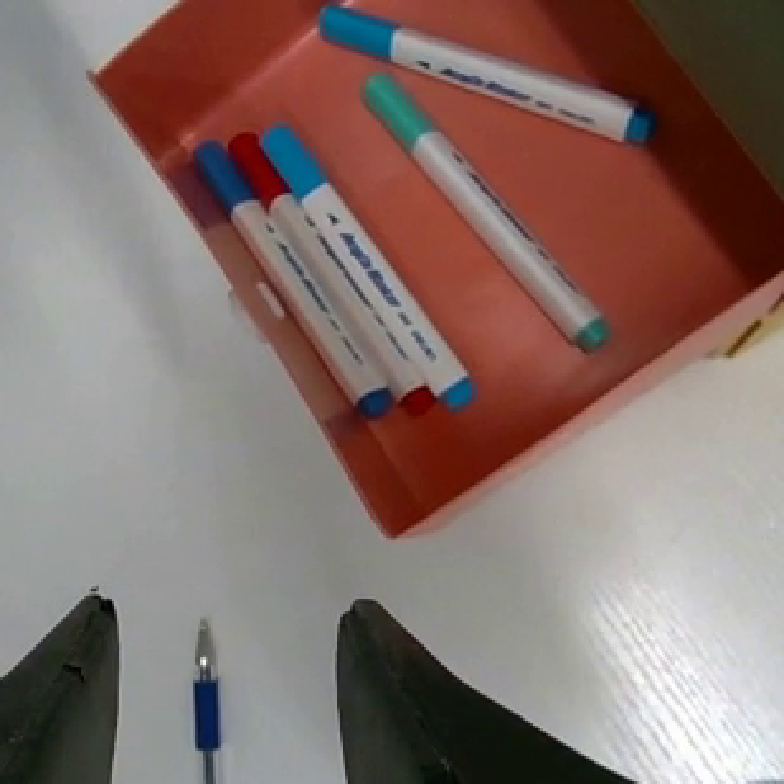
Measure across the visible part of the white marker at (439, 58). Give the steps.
Physical size ≈ 12.1 cm
Edge pixels: (320, 19), (650, 129)
Size in the image = √((650 - 320)² + (129 - 19)²) = 348 px
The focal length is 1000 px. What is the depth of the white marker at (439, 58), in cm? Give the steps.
Depth = focal length · physical size / size in the image = 1000 · 12.1 / 348 = 34.8 cm
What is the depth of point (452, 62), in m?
0.334
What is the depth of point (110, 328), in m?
0.458
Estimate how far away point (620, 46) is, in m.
0.323
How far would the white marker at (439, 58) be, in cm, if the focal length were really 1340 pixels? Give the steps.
Depth = focal length · physical size / size in the image = 1340 · 12.1 / 348 = 46.6 cm
